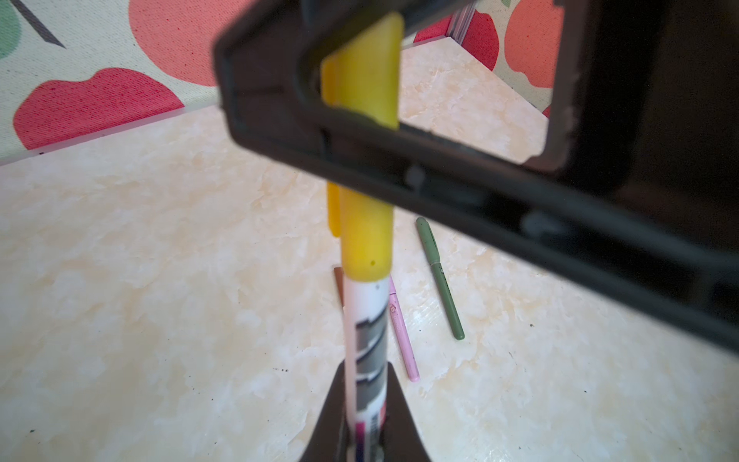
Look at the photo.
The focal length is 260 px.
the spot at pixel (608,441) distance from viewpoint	25.5 centimeters
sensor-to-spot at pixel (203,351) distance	24.3 centimeters
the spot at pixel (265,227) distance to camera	31.0 centimeters
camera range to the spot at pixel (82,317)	24.2 centimeters
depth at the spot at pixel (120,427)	21.0 centimeters
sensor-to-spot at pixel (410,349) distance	26.2 centimeters
